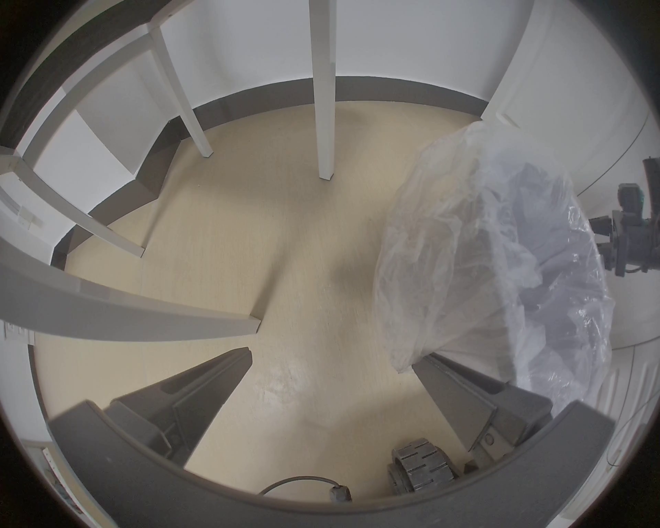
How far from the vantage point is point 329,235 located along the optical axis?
323 mm

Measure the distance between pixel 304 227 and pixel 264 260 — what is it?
9.6 cm

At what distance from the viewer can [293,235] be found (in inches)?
12.70

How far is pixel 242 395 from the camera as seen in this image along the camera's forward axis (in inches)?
9.27

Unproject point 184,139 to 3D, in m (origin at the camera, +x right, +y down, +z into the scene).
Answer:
(-0.529, -0.456, 0.447)

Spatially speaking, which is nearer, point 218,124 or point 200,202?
point 200,202

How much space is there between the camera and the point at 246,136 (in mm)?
426

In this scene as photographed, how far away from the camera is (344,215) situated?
13.26 inches

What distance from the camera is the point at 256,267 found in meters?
0.304

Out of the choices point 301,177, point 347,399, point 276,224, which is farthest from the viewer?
point 301,177

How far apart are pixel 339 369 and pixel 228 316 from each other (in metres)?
0.182

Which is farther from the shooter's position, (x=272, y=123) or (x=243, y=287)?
(x=272, y=123)

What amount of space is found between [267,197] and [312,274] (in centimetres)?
19.7

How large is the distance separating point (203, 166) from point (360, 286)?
1.708ft

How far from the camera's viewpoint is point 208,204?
1.149ft

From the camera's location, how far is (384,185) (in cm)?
36.2

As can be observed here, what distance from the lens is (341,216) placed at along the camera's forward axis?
1.100 feet

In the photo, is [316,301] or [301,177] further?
[301,177]

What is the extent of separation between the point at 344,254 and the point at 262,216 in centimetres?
18.2

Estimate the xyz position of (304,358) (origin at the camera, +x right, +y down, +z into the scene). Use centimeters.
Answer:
(-4.0, 14.8, 25.8)

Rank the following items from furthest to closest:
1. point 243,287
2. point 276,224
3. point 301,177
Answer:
point 301,177 > point 276,224 > point 243,287

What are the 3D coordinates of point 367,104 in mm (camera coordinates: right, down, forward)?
(137, -569, 488)

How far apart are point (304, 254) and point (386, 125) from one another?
0.482 meters
